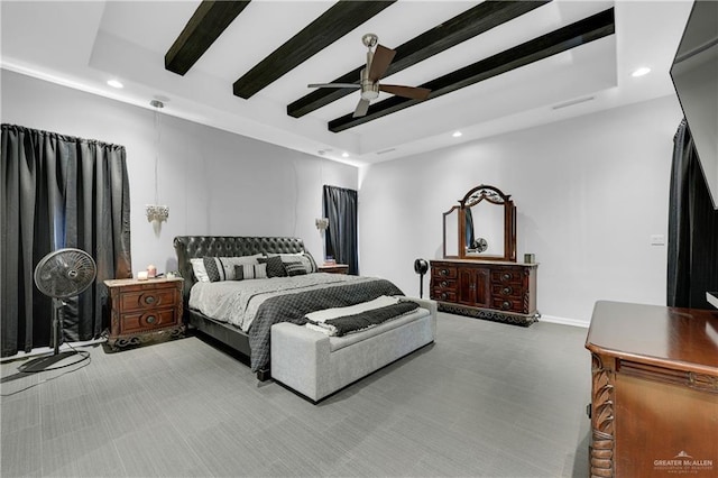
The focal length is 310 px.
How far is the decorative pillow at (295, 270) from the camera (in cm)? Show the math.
Endpoints: (284, 269), (306, 269)
True size ≈ 32.8 cm
Size in pixels = 306 − 284 = 22 px
Distance from the camera = focal length × true size ÷ size in pixels = 310 × 32.8 ÷ 22 = 462.2 cm
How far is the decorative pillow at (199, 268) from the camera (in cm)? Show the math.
Endpoints: (196, 257), (203, 282)
True size ≈ 34.7 cm
Size in pixels = √((203 − 196)² + (282 − 257)²) = 26 px
Distance from the camera = focal length × true size ÷ size in pixels = 310 × 34.7 ÷ 26 = 413.7 cm
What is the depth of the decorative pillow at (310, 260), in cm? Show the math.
Endpoints: (306, 251), (316, 272)
True size ≈ 39.2 cm
Size in pixels = √((316 − 306)² + (272 − 251)²) = 23 px
Distance from the camera = focal length × true size ÷ size in pixels = 310 × 39.2 ÷ 23 = 528.3 cm
